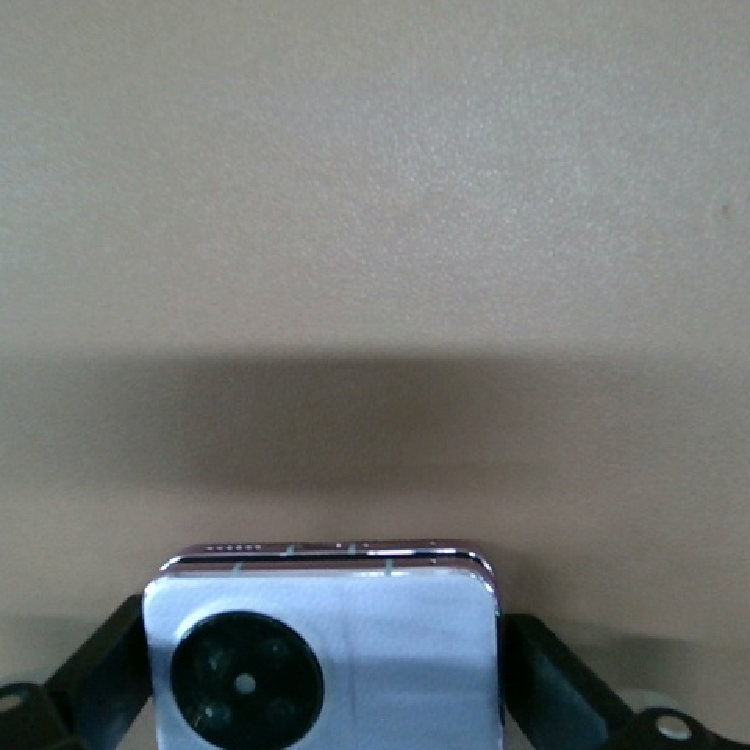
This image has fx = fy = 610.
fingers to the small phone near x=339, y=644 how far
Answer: 4.1 cm.
